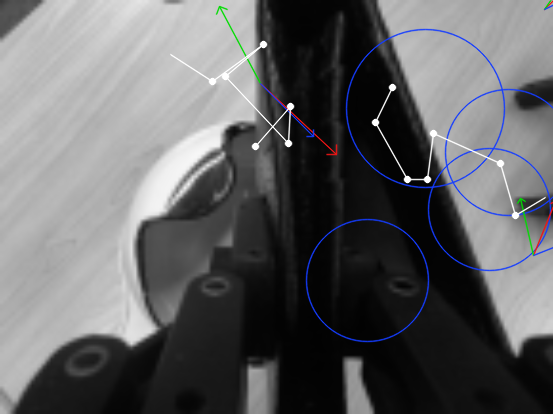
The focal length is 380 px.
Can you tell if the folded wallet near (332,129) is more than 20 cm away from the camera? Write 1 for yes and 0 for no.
0
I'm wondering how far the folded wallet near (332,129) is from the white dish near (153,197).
approximately 11.6 cm
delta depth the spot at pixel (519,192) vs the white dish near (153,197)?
approximately 12.8 cm
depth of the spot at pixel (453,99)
approximately 31.8 cm
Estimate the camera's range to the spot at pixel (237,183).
approximately 17.4 cm
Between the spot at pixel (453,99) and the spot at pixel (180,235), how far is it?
approximately 26.0 cm
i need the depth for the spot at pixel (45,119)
approximately 30.0 cm
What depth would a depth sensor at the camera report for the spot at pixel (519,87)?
approximately 32.3 cm
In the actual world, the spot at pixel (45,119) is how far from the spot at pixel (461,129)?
approximately 34.3 cm
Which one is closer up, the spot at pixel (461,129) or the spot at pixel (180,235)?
the spot at pixel (180,235)
